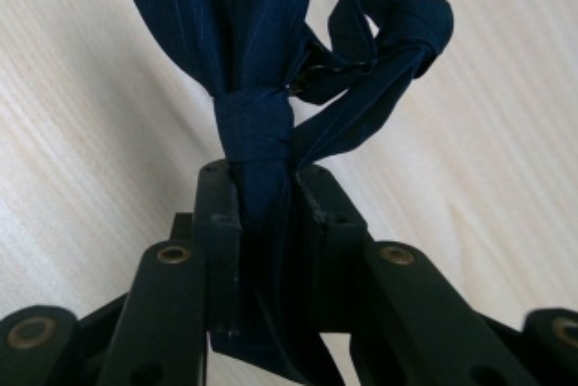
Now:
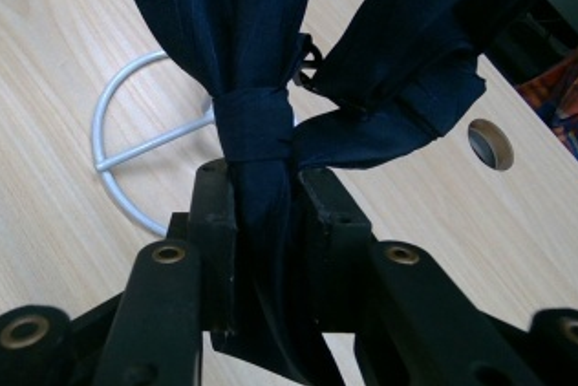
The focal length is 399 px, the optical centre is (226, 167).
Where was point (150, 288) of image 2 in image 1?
on the gripper
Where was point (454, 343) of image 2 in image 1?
on the gripper
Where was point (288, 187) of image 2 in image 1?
on the gripper
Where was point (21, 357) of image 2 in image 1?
on the gripper
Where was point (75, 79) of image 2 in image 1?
out of view
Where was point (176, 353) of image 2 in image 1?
on the gripper
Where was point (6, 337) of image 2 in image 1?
on the gripper
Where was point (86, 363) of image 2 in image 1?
on the gripper
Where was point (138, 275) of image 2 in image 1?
on the gripper
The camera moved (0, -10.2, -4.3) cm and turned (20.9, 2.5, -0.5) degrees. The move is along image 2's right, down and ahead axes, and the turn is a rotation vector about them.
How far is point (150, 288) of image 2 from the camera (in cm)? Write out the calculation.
In image 1: it moves with the camera, so can't triangulate
Depth ≈ 6.2 cm
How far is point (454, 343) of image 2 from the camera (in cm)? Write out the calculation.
In image 1: it moves with the camera, so can't triangulate
Depth ≈ 5.1 cm
